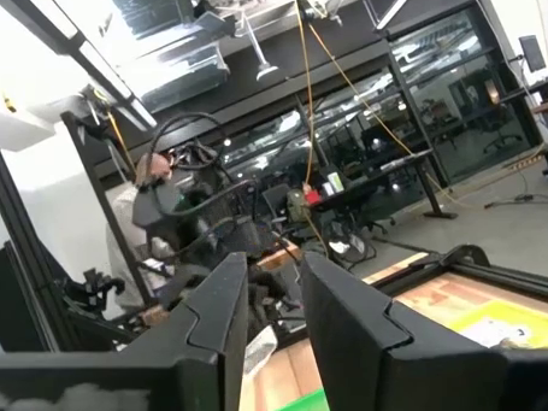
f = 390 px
The scene depth at the point at x=29, y=47 is 2.65 meters.
In camera coordinates, the point at x=383, y=13 has a depth of 4.35 meters.
The point at x=104, y=81 and the point at x=401, y=158 sit about 3.33 meters from each other.
